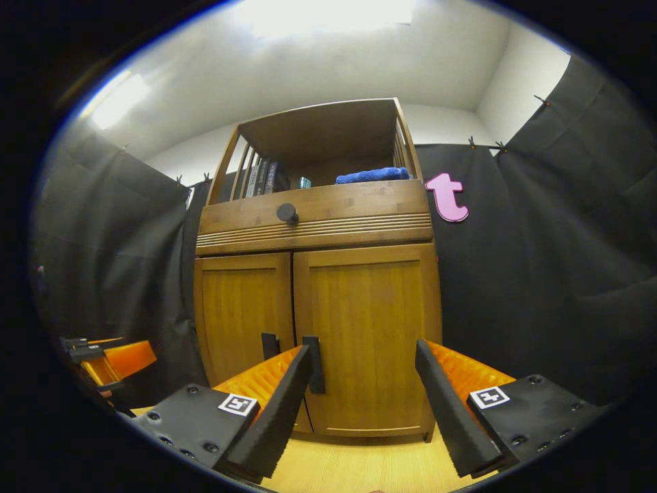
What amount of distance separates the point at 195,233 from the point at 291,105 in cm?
172.1

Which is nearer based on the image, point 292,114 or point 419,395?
point 419,395

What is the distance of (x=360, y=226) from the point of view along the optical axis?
44.7 centimetres

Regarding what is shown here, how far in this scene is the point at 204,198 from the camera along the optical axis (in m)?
1.43

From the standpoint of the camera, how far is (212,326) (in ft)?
1.53

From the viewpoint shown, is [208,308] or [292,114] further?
[292,114]

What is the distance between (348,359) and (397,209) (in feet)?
1.22

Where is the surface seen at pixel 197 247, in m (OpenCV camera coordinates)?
(-0.365, 0.001, 0.527)

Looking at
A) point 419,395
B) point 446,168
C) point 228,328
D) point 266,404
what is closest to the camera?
point 266,404

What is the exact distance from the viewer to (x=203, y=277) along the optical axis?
501mm

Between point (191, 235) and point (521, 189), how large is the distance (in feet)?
7.24

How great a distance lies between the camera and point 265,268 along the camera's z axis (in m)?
0.47

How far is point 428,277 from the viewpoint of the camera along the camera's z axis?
1.274ft

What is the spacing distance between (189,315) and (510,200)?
220.1 cm

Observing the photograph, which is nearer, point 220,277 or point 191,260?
point 220,277

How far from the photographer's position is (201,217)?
56.3 centimetres

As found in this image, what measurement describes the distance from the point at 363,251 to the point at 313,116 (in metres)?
0.71

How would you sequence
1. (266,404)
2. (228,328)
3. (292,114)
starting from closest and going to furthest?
(266,404)
(228,328)
(292,114)

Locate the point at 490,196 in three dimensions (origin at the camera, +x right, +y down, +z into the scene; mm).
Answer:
(955, -352, 1012)

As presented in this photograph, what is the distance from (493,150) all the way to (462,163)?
1.347ft

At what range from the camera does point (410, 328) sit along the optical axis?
37.3cm

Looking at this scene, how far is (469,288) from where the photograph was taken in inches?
35.95

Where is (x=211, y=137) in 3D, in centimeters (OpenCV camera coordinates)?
(-135.3, -136.2, 190.6)
